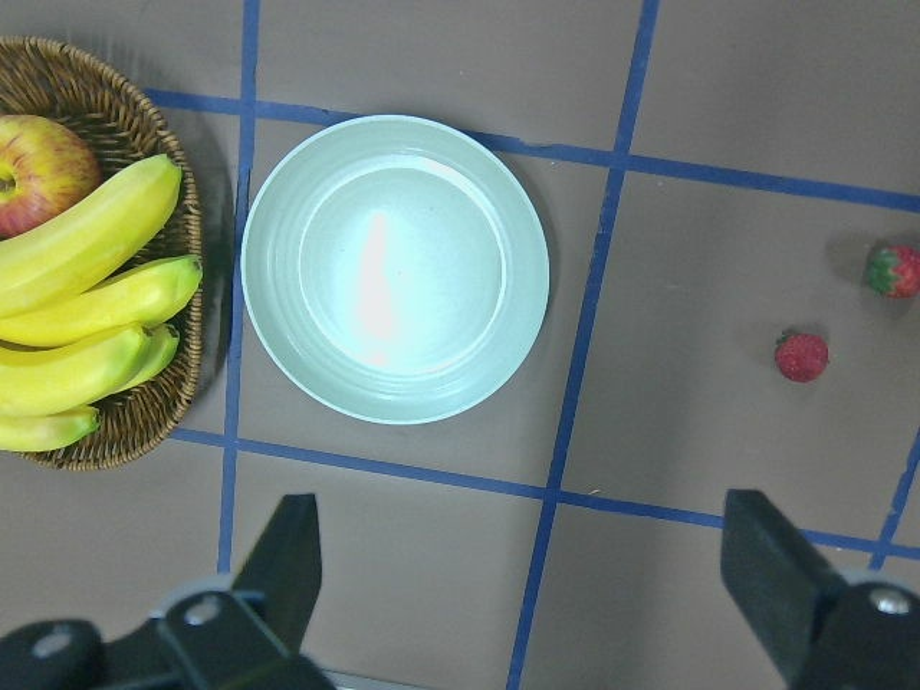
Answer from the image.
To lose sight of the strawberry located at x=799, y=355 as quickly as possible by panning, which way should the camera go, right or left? left
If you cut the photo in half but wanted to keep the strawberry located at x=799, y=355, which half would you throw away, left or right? left
